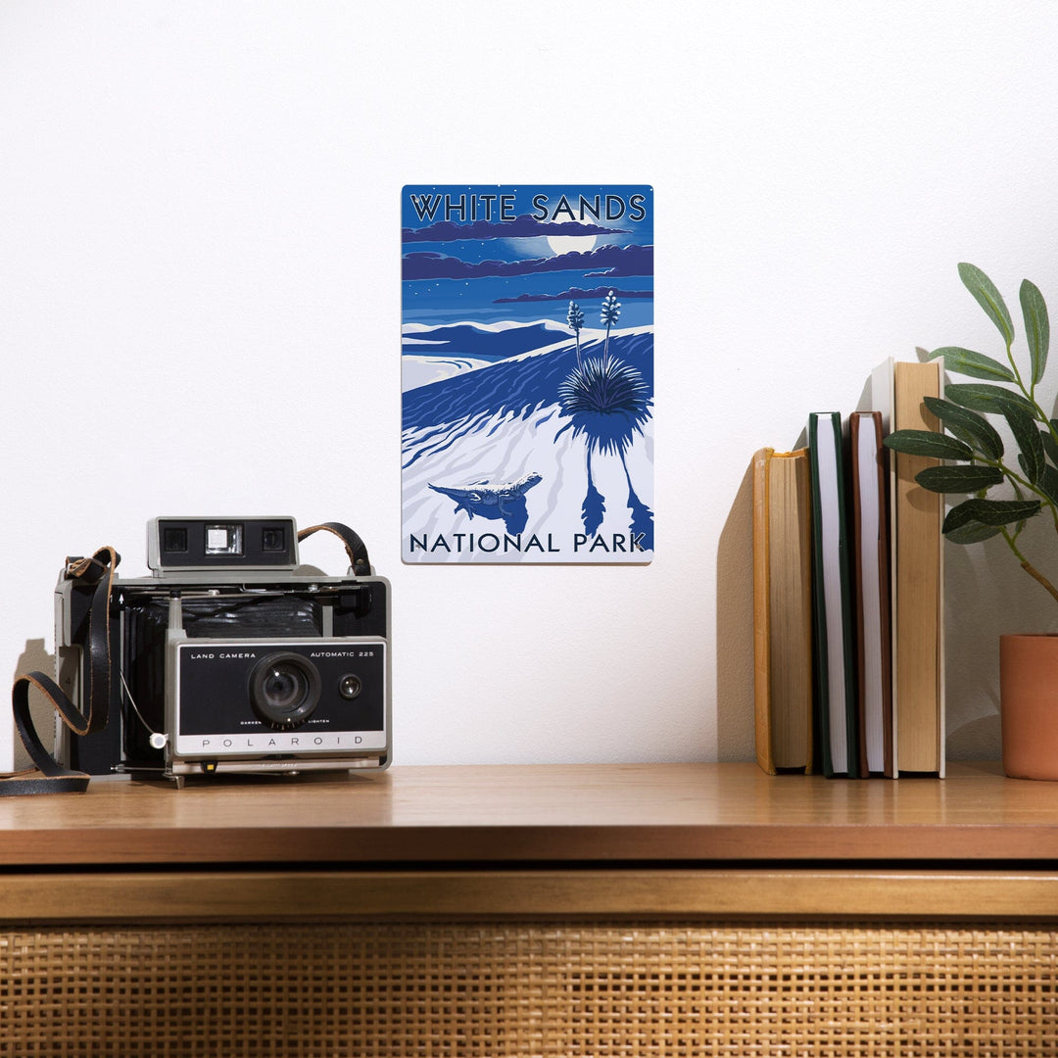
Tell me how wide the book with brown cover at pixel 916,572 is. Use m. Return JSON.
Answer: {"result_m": 0.030}
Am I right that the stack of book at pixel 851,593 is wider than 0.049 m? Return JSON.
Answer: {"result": true}
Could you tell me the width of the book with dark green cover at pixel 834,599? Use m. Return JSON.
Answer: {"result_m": 0.021}
